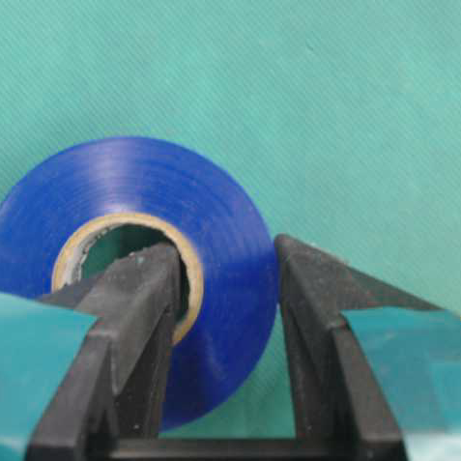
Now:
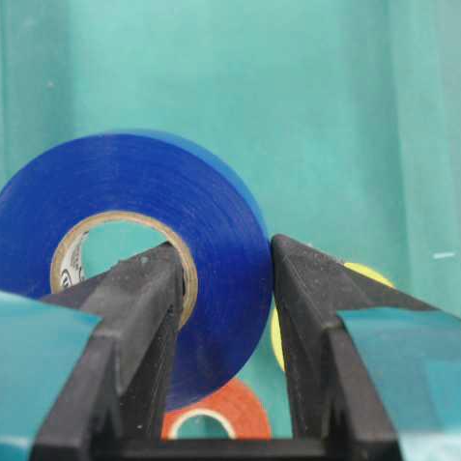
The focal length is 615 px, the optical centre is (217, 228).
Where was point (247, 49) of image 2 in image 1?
out of view
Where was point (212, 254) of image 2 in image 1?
moved
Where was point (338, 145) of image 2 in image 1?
out of view
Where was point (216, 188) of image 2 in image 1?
moved
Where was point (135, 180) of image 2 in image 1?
moved
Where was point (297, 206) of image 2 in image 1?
[383, 206]
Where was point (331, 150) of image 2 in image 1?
out of view
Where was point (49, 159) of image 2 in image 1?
moved
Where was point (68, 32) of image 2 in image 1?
out of view
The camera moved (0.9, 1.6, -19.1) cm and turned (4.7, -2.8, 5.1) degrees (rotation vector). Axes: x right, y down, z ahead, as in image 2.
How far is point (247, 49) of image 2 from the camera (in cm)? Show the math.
In image 1: out of view, so can't triangulate
Estimated depth ≈ 37.8 cm
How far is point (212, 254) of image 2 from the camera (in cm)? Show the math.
In image 1: it moved, so can't triangulate
Estimated depth ≈ 14.7 cm
